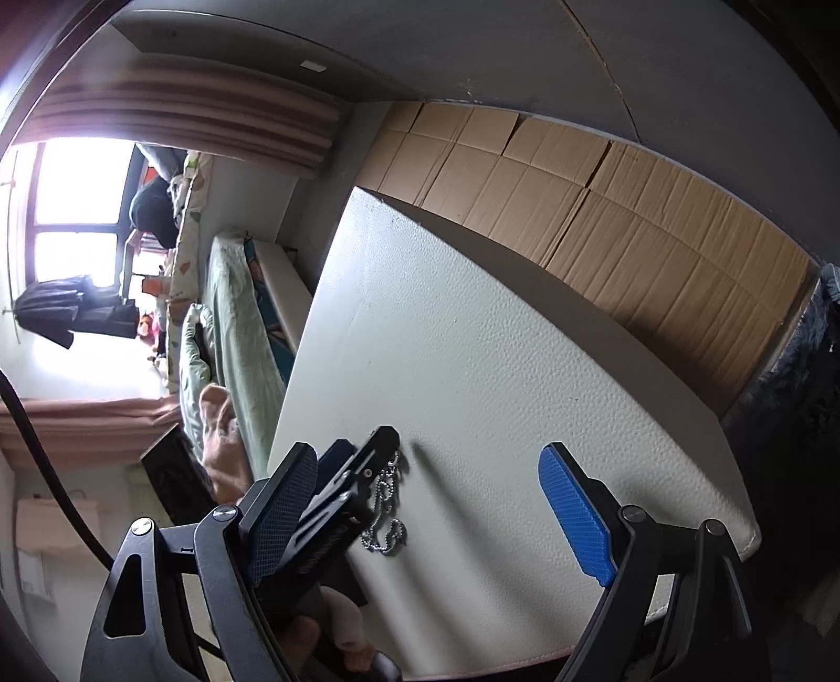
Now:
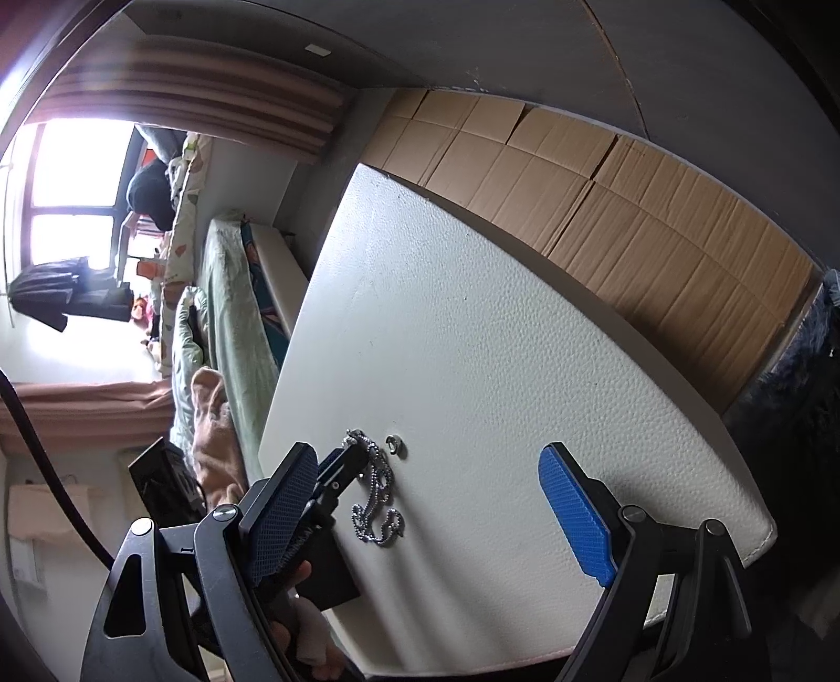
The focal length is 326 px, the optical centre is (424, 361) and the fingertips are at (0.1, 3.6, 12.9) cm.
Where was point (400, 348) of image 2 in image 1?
[397, 367]
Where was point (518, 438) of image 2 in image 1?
[508, 450]
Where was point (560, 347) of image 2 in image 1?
[543, 365]
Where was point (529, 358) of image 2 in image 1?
[515, 376]
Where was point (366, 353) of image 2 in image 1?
[366, 371]
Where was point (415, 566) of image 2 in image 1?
[419, 571]
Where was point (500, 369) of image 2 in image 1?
[488, 387]
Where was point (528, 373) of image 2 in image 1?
[514, 391]
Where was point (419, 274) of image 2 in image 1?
[413, 297]
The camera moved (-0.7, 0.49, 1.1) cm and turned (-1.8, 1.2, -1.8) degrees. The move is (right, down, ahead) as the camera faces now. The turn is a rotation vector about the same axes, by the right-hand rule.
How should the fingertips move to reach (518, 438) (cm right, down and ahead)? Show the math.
In image 1: (508, 450)
Lens distortion: small
Corrected for the turn = (508, 450) rotated by (1.8, -1.2, 1.8) degrees = (497, 441)
Shift in x = 497 − 518 = -21 px
Pixels from centre = 497 − 424 = 73 px
Depth = (focal length × move right − pixels from centre × move ahead) ÷ shift = (326 × (-0.7) − 73 × 1.1) ÷ (-21) = (-228.2 − 80.3) ÷ (-21) = -308.5 ÷ (-21) = 14.7 cm
Right of the camera ≈ 4.4 cm
Down from the camera ≈ 3.7 cm
From the fingertips = (right, down, depth) − fingertips = (4.4, 3.7, 14.7) − (0.1, 3.6, 12.9) = (4.3, 0.1, 1.8) cm
Between the fingers? no
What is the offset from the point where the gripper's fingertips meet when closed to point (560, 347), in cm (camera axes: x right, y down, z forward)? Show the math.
In image 1: (543, 365)
Lens distortion: too large to triangulate
Depth ≈ 12.5 cm
Right of the camera ≈ 5.6 cm
Down from the camera ≈ -0.6 cm
From the fingertips = (right, down, depth) − fingertips = (5.6, -0.6, 12.5) − (0.1, 3.6, 12.9) = (5.5, -4.2, -0.4) cm
Between the fingers? no
